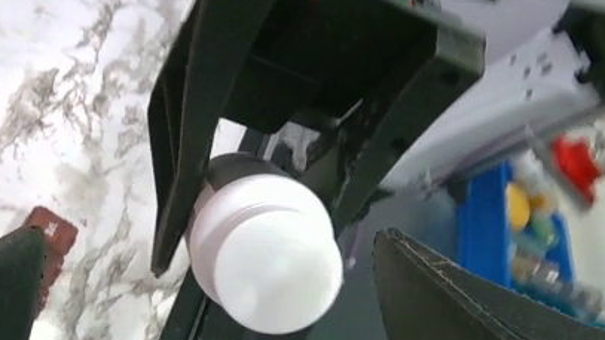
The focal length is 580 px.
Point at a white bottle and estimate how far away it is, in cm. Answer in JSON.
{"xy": [265, 256], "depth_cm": 17.5}
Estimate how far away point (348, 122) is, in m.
0.237
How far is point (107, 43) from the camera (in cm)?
61.0
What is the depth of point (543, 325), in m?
0.083
